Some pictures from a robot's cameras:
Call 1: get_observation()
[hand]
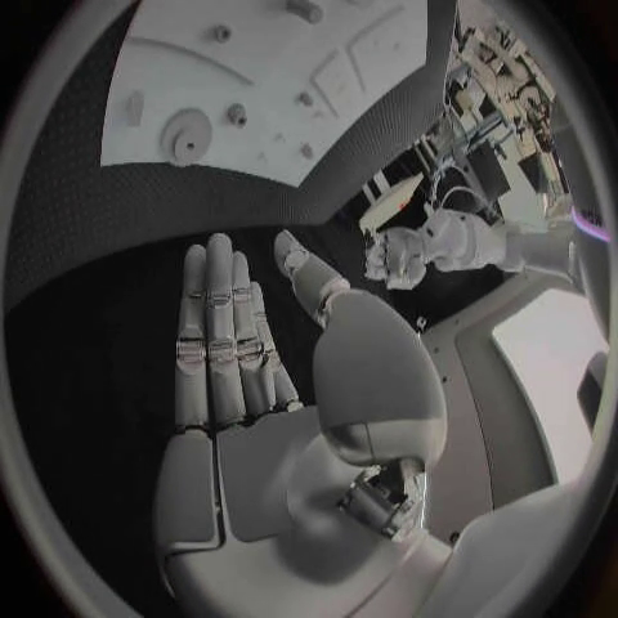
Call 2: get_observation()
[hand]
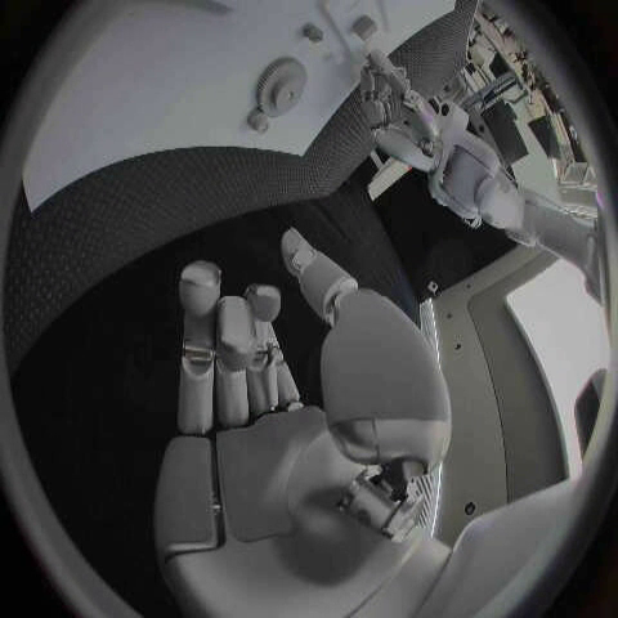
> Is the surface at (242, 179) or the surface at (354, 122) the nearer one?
the surface at (242, 179)
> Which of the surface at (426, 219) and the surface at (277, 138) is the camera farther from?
the surface at (426, 219)
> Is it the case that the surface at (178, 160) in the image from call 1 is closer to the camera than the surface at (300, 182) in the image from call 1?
yes
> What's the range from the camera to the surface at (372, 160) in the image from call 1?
18.9in
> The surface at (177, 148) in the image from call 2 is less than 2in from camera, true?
no
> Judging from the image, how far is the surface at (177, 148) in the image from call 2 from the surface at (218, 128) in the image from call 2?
1.8in
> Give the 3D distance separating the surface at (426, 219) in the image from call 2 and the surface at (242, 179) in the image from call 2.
119.4in
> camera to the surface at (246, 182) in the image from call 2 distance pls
10.0in
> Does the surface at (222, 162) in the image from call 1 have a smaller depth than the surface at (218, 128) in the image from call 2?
no
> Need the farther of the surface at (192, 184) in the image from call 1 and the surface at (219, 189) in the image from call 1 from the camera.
the surface at (219, 189) in the image from call 1
